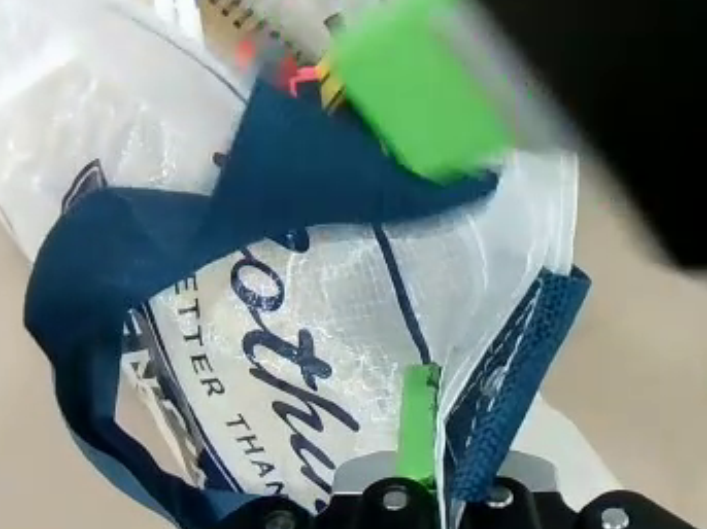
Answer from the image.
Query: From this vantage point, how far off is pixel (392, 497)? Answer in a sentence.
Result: The camera is separated from pixel (392, 497) by 11.2 cm.
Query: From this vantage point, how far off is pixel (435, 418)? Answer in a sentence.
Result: The camera is separated from pixel (435, 418) by 12.8 cm.
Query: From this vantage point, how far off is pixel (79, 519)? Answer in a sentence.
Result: The camera is separated from pixel (79, 519) by 36.1 cm.
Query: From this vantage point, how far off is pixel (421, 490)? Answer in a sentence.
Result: The camera is separated from pixel (421, 490) by 11.2 cm.
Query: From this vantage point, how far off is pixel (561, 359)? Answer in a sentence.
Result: The camera is separated from pixel (561, 359) by 42.4 cm.
